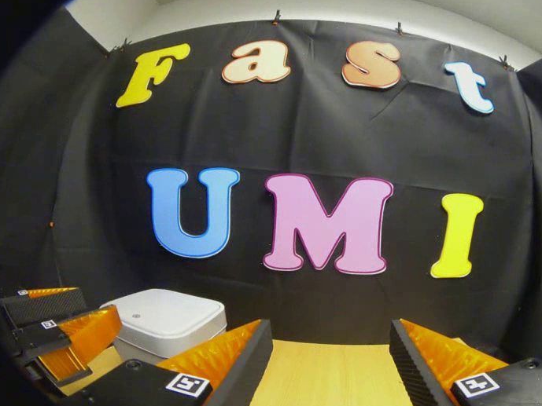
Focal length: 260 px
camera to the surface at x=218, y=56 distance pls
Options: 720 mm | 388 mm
720 mm
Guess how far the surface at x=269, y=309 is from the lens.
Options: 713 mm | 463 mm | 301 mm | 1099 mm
713 mm
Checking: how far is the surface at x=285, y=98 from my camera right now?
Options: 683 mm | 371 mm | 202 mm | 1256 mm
683 mm
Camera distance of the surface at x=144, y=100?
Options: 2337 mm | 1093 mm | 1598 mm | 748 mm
748 mm
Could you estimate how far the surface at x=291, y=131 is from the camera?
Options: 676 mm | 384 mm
676 mm
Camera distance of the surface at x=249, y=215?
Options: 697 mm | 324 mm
697 mm
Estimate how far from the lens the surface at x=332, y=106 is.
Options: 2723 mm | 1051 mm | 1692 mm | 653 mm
653 mm
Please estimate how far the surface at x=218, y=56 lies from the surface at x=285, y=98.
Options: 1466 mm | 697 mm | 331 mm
331 mm
